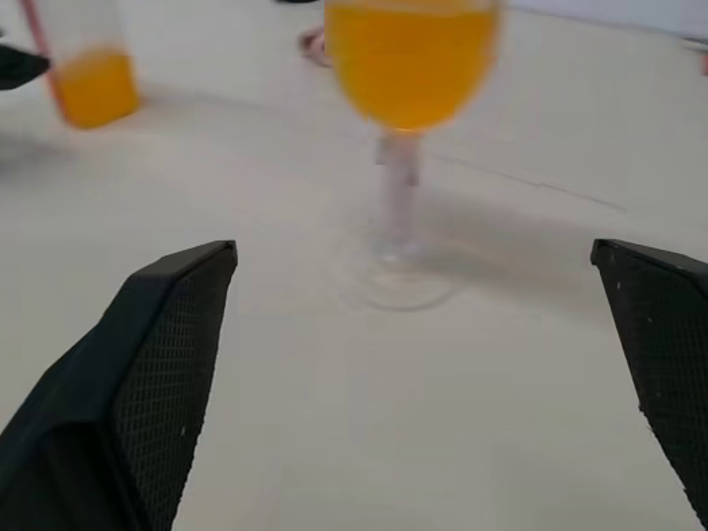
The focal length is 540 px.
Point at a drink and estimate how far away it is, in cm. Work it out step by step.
Pixel: (95, 88)
Opposite edges: (60, 100), (133, 75)
Apparent span = sqrt((133 - 60)**2 + (100 - 75)**2) = 77 px
Real span ~ 5.6 cm
Distance = focal length * real span / apparent span = 540 * 5.6 / 77 = 39.3 cm
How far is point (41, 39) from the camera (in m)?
0.362
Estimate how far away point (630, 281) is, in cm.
9.1
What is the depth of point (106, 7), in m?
0.385
